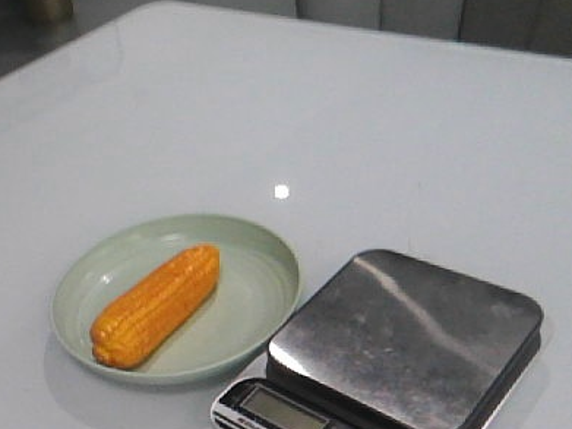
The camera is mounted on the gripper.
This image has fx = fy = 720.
gripper opening for the corn seen at [132, 327] (centimeters) = 4
nearer the camera, the plate seen at [256, 295] or the scale seen at [405, 353] = scale
lens-to-corn seen at [132, 327] distance (centimeters) = 51
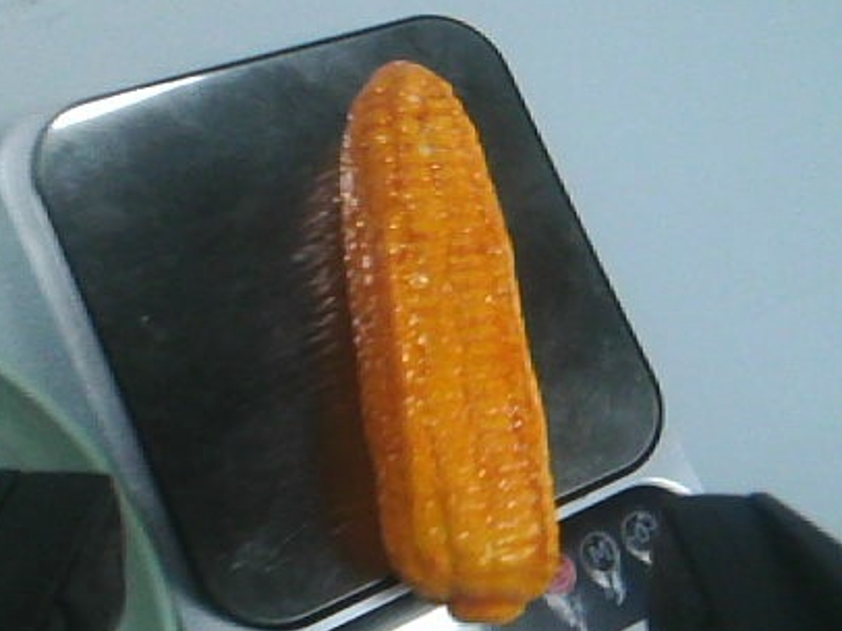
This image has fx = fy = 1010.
lens-to-corn seen at [451, 397] distance (centimeters) = 22
